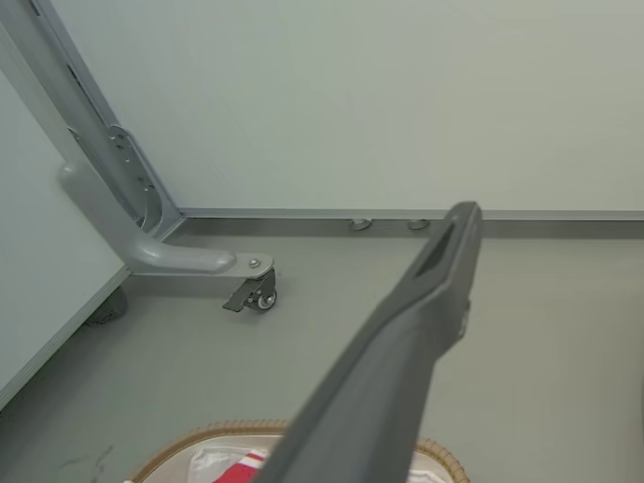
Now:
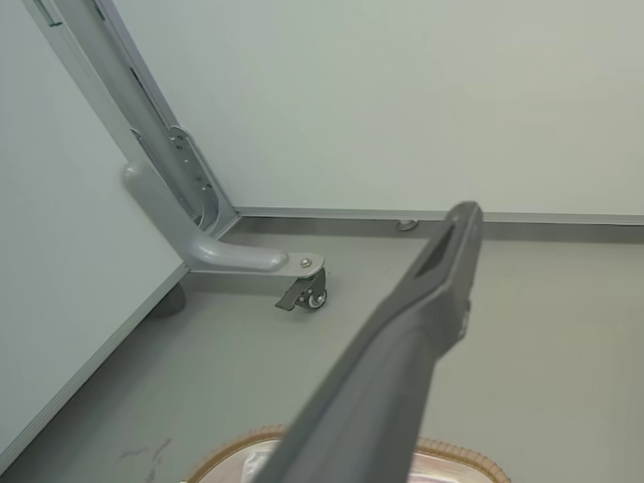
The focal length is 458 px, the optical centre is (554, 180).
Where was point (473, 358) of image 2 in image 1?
hidden
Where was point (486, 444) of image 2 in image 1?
[440, 435]
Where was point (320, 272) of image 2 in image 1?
[270, 272]
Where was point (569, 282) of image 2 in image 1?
[523, 277]
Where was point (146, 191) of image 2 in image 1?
[84, 192]
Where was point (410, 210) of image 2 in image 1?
[363, 209]
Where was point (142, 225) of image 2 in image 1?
[80, 227]
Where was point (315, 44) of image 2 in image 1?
[262, 41]
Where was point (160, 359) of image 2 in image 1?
[100, 365]
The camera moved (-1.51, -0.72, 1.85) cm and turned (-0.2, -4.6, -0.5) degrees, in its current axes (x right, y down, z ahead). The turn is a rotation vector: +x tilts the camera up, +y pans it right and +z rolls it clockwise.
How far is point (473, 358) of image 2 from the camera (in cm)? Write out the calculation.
Match in image 1: hidden, so can't triangulate
Depth ≈ 61.0 cm
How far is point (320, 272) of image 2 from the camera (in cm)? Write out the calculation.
Match in image 1: (270, 272)
Lens distortion: small
With the camera's turn undone = (270, 272) rotated by (0.2, 4.6, 0.5) degrees = (318, 264)
Parallax in y = 264 − 272 = -8 px, too small to triangulate
Depth ≈ 68.3 cm
